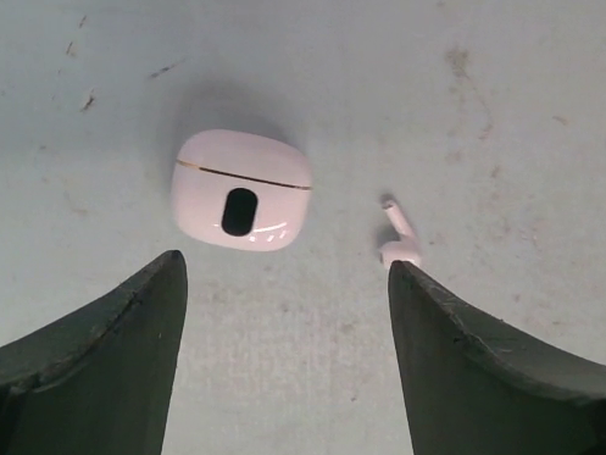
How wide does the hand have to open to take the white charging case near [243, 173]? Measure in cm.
I'd estimate 5.2 cm.
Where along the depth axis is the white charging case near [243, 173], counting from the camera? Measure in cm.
Approximately 19.5 cm.
